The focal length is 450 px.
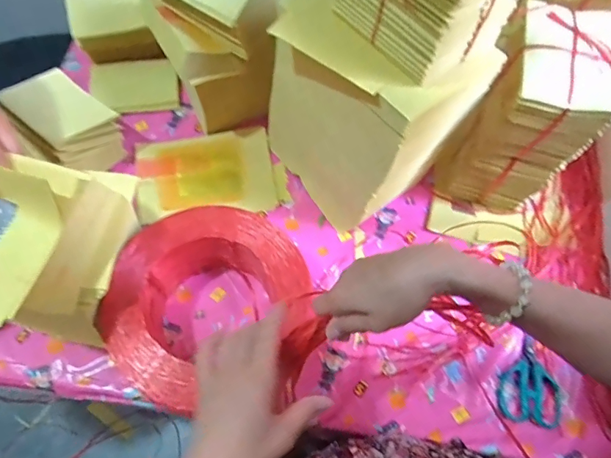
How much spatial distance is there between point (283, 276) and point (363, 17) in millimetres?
329

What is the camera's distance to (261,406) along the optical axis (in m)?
0.373

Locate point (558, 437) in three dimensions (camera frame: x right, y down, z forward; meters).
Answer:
(0.337, 0.279, 0.607)

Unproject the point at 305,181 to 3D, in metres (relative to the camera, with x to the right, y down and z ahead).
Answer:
(0.000, -0.081, 0.764)

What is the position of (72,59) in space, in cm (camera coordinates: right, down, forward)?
(-45.3, -32.8, 85.6)

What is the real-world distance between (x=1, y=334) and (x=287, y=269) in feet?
1.426

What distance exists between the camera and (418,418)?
0.622 metres

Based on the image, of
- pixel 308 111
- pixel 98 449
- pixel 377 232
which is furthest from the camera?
pixel 98 449

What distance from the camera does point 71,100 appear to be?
0.707 meters

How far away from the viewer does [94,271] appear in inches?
21.04

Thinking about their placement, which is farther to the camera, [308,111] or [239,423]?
[308,111]

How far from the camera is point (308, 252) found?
733mm

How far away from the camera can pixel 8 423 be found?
1249 mm

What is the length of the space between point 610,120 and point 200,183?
1.939 ft

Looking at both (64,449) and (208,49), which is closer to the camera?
(208,49)

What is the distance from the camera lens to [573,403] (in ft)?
2.074

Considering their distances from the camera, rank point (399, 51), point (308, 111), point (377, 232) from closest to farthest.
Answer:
point (399, 51), point (308, 111), point (377, 232)

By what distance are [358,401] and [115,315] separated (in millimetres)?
348

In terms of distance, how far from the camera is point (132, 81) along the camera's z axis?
2.736ft

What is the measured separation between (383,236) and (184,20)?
0.458 metres

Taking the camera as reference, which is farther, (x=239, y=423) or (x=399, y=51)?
(x=399, y=51)

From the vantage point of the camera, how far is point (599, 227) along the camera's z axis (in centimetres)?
76.4

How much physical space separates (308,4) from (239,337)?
40.5 cm
